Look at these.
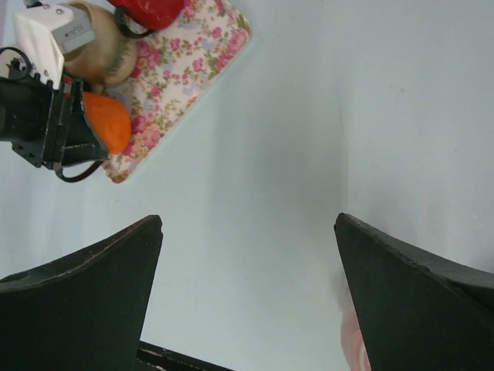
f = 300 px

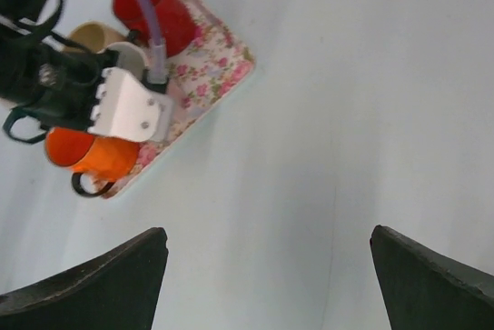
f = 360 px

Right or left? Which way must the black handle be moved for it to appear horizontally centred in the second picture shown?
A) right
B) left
A) right
